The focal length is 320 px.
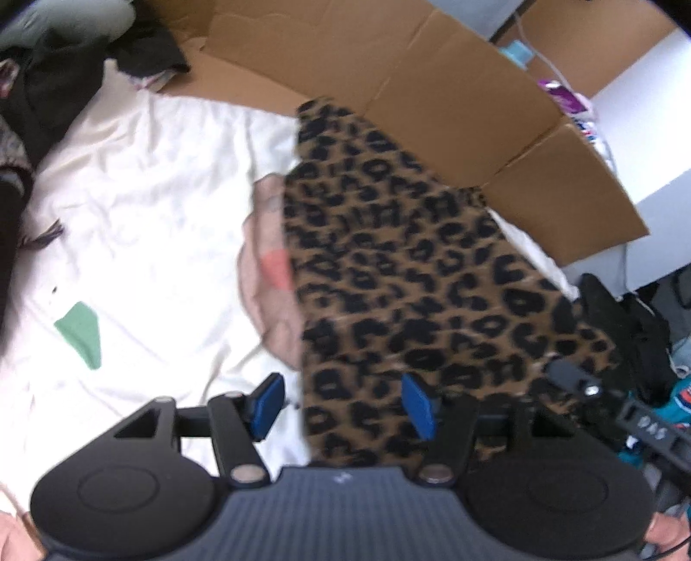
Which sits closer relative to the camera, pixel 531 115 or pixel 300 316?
pixel 300 316

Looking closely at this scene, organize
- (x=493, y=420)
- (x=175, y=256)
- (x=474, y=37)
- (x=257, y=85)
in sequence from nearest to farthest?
(x=493, y=420) → (x=175, y=256) → (x=474, y=37) → (x=257, y=85)

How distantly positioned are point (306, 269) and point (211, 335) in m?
0.097

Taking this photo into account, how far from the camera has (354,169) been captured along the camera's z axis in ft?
1.038

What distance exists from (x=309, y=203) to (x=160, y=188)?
14.4cm

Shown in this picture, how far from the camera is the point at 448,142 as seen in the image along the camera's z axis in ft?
1.503

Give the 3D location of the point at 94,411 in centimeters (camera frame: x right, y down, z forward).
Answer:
(-18.2, 9.1, 16.2)

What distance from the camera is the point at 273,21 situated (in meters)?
0.332

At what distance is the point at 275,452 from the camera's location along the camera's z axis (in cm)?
21.3

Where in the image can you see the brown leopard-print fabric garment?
[414, 275]

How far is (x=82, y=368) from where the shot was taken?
6.60 inches

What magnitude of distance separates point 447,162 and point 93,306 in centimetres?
52.4

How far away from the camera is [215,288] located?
23.9 cm

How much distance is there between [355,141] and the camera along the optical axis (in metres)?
0.313

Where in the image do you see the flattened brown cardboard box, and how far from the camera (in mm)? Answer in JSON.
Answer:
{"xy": [432, 95], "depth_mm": 394}

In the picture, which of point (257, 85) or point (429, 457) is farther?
point (257, 85)

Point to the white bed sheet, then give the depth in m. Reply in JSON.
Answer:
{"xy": [142, 224], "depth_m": 0.226}

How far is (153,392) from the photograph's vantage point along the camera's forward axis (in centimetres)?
19.0

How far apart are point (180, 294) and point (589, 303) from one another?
23.51 inches

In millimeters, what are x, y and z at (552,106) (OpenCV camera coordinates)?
(287, -249, 323)
